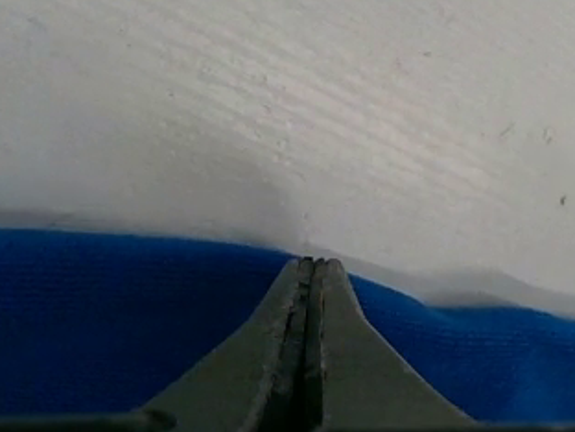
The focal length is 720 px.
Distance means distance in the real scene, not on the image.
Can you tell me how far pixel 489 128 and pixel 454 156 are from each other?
0.039 feet

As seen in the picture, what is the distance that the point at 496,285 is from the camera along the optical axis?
0.18 meters

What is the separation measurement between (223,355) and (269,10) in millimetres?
88

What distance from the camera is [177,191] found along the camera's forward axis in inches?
6.27

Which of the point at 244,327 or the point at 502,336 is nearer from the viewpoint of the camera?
the point at 244,327

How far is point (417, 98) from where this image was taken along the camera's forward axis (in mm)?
169

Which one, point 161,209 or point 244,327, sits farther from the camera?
point 161,209

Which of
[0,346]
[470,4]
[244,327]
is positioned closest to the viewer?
[244,327]

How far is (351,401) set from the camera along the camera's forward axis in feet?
0.26

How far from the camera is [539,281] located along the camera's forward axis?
0.19 meters

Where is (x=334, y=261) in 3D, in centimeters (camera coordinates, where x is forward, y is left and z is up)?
(14.3, -1.0, -0.9)

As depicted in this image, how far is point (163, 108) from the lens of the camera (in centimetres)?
15.5

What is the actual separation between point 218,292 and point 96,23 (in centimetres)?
6.1

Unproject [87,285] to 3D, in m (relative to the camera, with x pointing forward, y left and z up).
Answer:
(0.148, 0.039, -0.013)

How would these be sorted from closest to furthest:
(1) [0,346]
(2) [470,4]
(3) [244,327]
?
(3) [244,327] < (1) [0,346] < (2) [470,4]

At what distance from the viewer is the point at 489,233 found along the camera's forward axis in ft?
0.59

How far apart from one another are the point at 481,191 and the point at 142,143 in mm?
83

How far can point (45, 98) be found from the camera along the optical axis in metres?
0.15

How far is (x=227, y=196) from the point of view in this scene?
0.532 ft

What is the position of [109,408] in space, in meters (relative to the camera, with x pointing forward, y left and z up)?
(0.153, 0.036, -0.039)

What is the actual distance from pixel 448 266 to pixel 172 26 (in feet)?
0.29

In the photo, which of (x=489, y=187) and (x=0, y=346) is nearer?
(x=0, y=346)
